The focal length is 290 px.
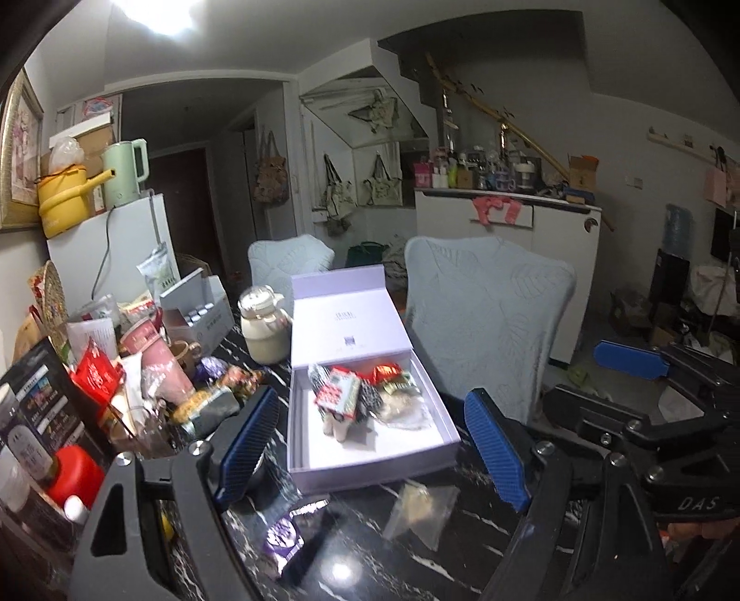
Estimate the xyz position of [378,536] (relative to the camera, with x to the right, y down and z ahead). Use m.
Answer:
(0.011, 0.268, 0.262)

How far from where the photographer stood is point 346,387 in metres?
0.43

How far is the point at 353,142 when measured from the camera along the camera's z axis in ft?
7.06

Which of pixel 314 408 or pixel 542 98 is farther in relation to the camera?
pixel 542 98

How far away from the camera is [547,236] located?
1.28m

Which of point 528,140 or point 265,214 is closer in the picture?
point 528,140

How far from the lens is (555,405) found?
0.337 ft

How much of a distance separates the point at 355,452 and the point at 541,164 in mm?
1901

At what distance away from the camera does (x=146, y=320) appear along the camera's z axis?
0.43 m

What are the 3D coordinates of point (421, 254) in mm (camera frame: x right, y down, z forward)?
(137, -153, 728)

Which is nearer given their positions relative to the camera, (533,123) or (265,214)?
(533,123)

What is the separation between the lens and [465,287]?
26.81 inches

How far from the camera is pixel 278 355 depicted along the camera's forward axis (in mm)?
590

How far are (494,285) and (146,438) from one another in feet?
2.60

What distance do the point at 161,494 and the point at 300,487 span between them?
308 millimetres

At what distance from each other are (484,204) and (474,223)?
0.496 feet

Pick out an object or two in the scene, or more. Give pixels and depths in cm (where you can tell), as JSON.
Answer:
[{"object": "crumpled red foil snack bag", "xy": [385, 371], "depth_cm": 47.9}, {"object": "clear plastic pouch", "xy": [422, 506]}, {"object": "black marble table", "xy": [370, 554], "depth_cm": 24.0}, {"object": "red-and-white noodle packet", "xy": [340, 392], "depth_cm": 41.2}, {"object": "white lidded cardboard box", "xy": [370, 466], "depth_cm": 31.3}]

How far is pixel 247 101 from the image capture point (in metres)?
1.85
